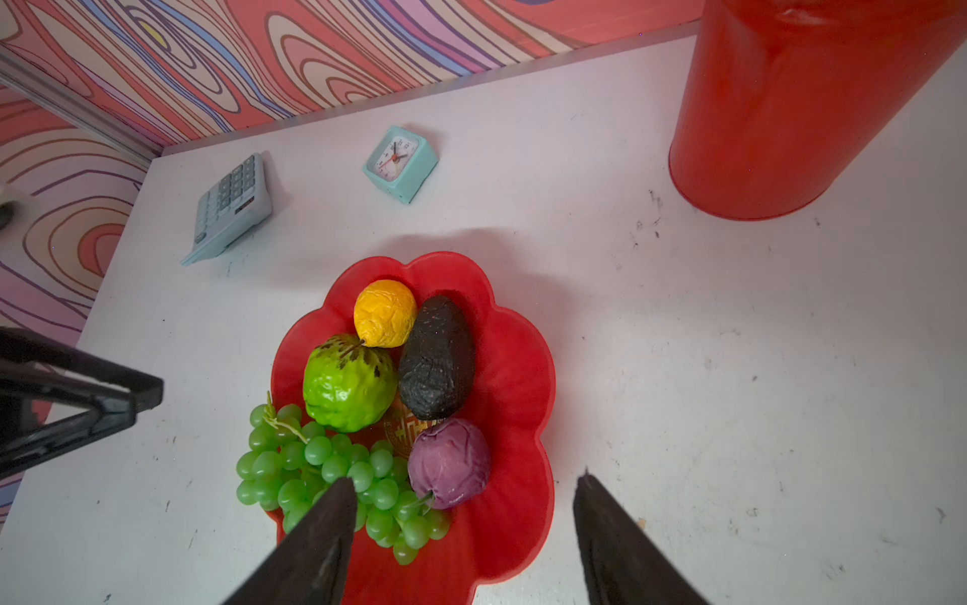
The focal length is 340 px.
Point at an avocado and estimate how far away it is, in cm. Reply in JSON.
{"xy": [438, 364], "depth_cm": 24.0}
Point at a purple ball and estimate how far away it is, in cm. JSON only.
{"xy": [448, 467], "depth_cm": 22.0}
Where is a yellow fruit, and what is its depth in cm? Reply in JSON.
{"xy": [384, 313], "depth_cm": 26.5}
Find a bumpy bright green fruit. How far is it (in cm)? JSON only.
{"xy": [350, 372], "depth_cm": 25.0}
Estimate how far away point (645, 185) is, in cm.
28.1
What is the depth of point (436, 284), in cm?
28.8
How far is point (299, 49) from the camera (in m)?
0.425
